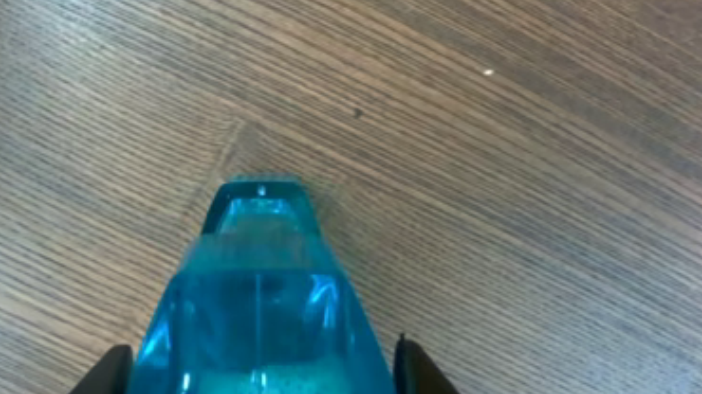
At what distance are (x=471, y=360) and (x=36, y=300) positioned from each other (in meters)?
0.15

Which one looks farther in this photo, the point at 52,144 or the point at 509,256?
the point at 509,256

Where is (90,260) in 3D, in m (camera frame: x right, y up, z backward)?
(-0.086, -0.021, -0.194)

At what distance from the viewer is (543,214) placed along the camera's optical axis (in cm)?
20.9

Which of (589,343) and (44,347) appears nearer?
(44,347)

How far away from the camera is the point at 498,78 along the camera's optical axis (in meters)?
0.20

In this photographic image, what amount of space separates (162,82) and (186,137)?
0.02 metres

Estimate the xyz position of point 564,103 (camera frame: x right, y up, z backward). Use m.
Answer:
(0.066, 0.030, -0.202)

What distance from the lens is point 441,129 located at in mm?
199

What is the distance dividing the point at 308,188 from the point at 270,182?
1.2 cm

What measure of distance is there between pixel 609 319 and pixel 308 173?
0.11 meters

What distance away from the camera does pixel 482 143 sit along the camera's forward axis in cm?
20.1

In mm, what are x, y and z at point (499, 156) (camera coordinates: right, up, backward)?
(46, 13, -203)

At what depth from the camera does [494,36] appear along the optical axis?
0.640 feet

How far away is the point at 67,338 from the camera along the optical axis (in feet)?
0.65

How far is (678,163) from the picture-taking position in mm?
210

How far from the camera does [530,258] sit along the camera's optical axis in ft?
0.69

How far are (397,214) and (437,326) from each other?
0.04 meters

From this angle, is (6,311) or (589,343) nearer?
(6,311)

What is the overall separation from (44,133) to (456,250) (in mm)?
138

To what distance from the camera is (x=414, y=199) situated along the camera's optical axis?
7.97 inches
